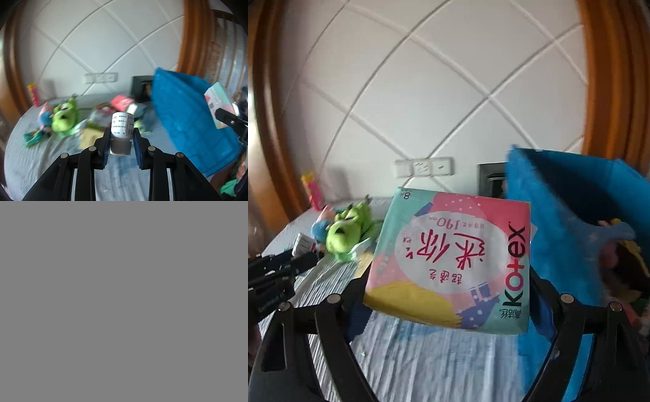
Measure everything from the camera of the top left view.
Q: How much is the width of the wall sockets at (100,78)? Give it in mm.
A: 85 millimeters, roughly.
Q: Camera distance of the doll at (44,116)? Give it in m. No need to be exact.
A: Close to 0.40 meters.
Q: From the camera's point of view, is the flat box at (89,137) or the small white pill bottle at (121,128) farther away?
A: The flat box, by depth.
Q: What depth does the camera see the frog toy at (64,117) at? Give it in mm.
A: Maybe 383 millimeters.
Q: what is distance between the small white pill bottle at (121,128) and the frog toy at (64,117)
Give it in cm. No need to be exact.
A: Around 39 centimeters.
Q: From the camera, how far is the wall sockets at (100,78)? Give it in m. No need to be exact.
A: Approximately 0.72 meters.
